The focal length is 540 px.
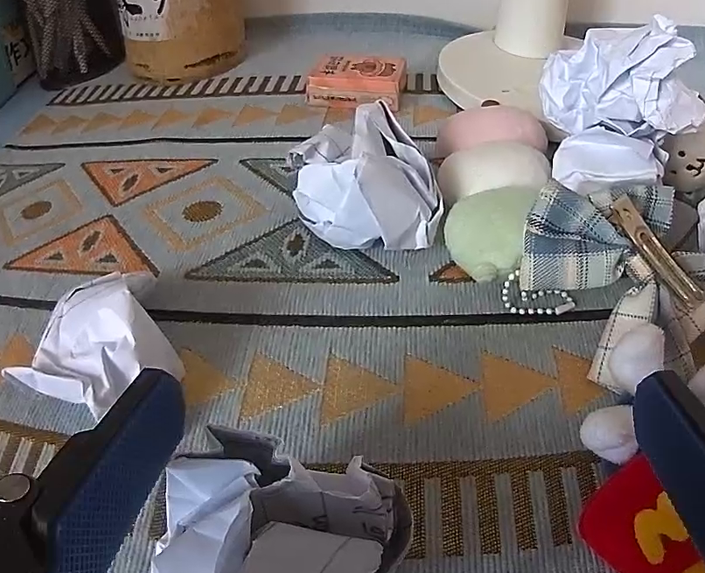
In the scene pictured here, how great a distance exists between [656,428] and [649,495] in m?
0.036

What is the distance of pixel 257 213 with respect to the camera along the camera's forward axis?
0.246 m

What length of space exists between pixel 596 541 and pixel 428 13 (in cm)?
39.6

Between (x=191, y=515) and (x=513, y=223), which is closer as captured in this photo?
(x=191, y=515)

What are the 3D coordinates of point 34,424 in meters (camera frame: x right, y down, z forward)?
(-0.115, 0.053, 0.166)

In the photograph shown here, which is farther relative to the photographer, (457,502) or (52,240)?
(52,240)

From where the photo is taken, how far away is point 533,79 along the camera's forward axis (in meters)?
0.308

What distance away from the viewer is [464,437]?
16.3cm

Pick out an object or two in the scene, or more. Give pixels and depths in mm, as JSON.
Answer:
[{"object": "orange box", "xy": [359, 78], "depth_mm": 302}, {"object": "loose paper ball", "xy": [101, 342], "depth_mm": 155}, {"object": "plaid bow", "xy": [595, 238], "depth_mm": 179}, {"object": "crumpled paper ball", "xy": [272, 571], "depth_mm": 92}]

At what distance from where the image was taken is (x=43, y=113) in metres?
0.332

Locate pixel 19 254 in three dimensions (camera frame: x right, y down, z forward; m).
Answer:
(-0.166, -0.011, 0.230)

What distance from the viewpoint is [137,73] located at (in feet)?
1.153

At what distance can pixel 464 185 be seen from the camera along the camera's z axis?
218 millimetres

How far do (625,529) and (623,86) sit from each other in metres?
0.167

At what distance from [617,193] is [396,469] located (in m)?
0.124

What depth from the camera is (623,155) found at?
19.8 centimetres

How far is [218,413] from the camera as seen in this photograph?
0.173 metres

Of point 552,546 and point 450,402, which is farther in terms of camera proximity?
point 450,402
